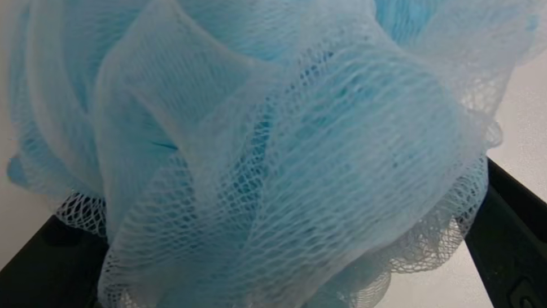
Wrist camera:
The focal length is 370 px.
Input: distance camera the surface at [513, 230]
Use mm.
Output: 83 millimetres.
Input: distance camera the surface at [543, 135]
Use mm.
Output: 165 millimetres.
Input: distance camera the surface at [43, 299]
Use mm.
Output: 62 millimetres.
